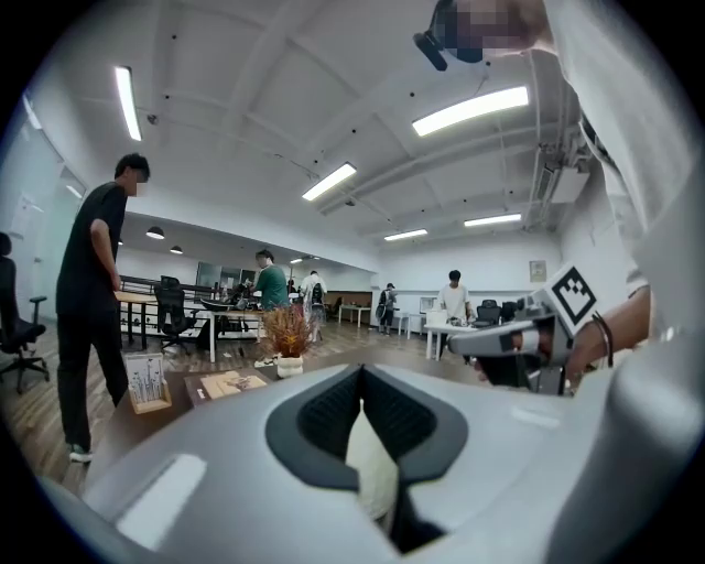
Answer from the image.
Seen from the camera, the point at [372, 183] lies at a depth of 3174 millimetres.
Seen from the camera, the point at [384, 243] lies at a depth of 5738 millimetres.
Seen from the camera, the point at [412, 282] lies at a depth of 5049 millimetres.
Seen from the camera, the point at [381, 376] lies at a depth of 89 millimetres.
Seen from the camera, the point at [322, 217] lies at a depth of 4380 millimetres.
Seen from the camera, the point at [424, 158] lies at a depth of 2268 millimetres.
